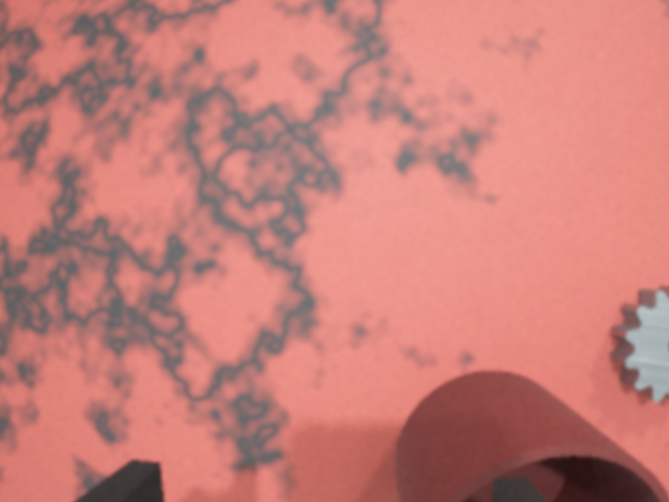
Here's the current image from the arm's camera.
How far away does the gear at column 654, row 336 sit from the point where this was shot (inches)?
Roughly 7.4 in
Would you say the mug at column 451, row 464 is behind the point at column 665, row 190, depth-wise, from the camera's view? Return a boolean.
False
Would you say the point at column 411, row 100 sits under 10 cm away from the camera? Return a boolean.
False
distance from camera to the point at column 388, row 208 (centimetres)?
Roughly 21.5 cm
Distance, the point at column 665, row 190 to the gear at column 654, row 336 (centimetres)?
Roughly 6.6 cm
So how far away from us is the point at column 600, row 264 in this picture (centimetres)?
Roughly 20.8 cm
